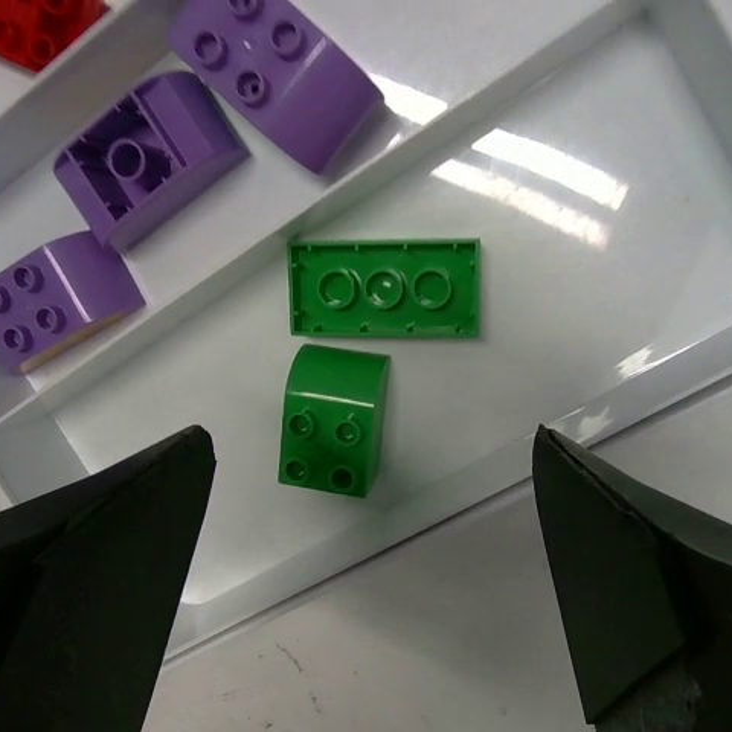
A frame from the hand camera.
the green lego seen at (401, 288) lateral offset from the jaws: right by 7 mm
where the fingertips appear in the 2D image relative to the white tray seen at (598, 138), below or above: below
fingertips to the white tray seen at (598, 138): 123 mm
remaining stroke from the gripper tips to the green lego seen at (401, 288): 65 mm
